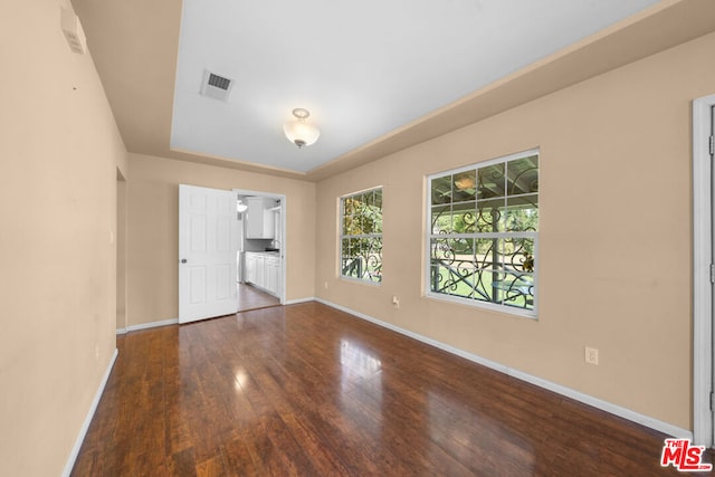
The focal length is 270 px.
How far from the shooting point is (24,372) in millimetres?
1048

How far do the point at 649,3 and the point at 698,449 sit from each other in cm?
264

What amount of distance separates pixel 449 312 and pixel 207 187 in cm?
414

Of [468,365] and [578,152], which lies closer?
[578,152]

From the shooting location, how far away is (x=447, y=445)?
5.57 feet

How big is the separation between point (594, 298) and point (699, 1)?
1.86 metres

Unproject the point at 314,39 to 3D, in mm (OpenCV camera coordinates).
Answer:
(-291, -1347, 1841)

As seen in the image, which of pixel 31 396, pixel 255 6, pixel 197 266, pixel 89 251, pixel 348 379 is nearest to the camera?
pixel 31 396

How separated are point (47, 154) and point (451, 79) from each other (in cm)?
260

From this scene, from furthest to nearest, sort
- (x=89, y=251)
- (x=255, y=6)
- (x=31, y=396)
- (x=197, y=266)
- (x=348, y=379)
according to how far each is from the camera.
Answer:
(x=197, y=266) > (x=348, y=379) > (x=89, y=251) > (x=255, y=6) > (x=31, y=396)

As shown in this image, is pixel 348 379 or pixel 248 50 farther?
pixel 348 379

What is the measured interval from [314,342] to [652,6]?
386 centimetres

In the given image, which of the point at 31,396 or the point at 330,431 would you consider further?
the point at 330,431

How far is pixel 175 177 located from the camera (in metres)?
4.19

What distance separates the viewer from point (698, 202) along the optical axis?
1.68 meters

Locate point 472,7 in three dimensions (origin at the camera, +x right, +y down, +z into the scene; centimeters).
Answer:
(67, -135, 158)

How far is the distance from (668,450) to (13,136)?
3606mm

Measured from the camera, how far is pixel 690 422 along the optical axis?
5.63 ft

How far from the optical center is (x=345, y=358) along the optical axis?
292 cm

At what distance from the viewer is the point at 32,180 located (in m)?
1.11

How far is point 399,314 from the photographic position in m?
3.76

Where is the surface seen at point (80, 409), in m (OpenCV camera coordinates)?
(-1.77, 1.09, 1.74)

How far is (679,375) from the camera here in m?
1.76
